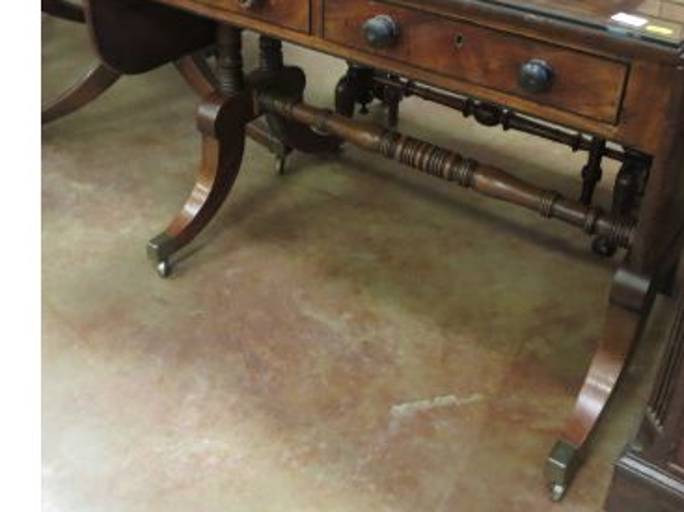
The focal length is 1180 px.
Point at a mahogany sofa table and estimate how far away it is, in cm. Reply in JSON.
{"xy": [457, 40], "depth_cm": 152.7}
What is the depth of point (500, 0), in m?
1.475
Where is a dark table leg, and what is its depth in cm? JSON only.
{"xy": [215, 148], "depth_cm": 207.1}
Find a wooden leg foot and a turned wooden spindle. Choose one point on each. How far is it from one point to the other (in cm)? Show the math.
Wooden leg foot: at (601, 377), depth: about 174.7 cm
Turned wooden spindle: at (448, 166), depth: about 191.9 cm
Difference in the image plane: about 38.4 cm
Depth difference = 191.9 - 174.7 = 17.2 cm
Distance = sqrt(difference in the image plane^2 + depth difference^2) = sqrt(38.4^2 + 17.2^2) = 42.1 cm
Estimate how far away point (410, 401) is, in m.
1.830
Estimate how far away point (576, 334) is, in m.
1.984
